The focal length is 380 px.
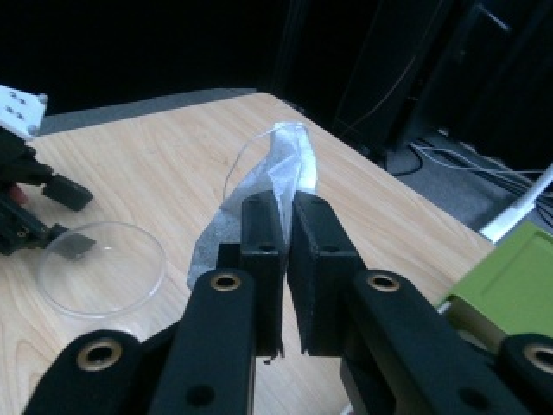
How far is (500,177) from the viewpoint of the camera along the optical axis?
192.6cm

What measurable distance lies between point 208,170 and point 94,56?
3.041 ft

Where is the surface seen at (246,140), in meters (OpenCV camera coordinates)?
(-0.044, -0.094, 0.528)

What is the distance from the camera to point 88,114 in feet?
3.904

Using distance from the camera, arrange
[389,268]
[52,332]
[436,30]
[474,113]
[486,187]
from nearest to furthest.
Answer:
[52,332]
[389,268]
[436,30]
[486,187]
[474,113]

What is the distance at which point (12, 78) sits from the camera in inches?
39.36

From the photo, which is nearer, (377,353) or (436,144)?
(377,353)

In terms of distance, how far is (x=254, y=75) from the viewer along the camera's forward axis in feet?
5.333

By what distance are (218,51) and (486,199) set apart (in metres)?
1.361

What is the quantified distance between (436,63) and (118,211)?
142.5 cm

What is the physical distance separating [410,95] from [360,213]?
4.139 ft

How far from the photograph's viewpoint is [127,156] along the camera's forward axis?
1.444 ft

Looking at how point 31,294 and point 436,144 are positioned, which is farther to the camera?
point 436,144

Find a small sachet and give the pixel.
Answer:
(277, 177)

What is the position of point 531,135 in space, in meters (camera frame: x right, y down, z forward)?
(1.231, -0.349, 1.923)

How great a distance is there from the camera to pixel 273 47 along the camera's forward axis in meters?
1.494

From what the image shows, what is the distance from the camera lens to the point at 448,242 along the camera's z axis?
1.520 ft

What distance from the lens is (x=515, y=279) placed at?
0.772 ft
